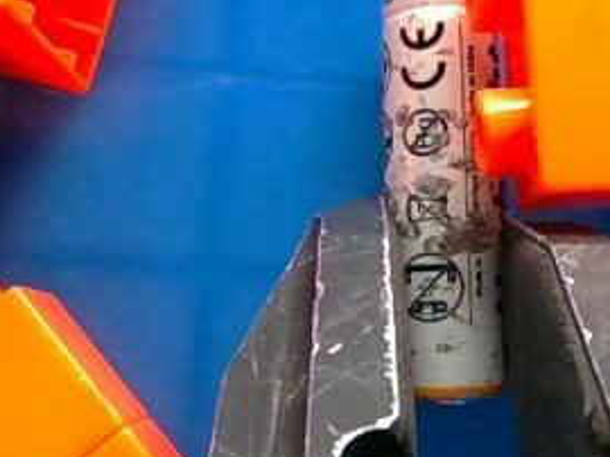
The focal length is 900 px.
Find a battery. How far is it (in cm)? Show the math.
Pixel: (446, 211)
Opposite edges: (384, 194), (500, 189)
Apparent span = sqrt((500 - 384)**2 + (194 - 189)**2) = 116 px
True span ~ 1.4 cm
Distance = focal length * true span / apparent span = 900 * 1.4 / 116 = 10.9 cm
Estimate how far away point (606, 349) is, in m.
0.074
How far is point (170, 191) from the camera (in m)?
0.128
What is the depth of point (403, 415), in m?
0.068
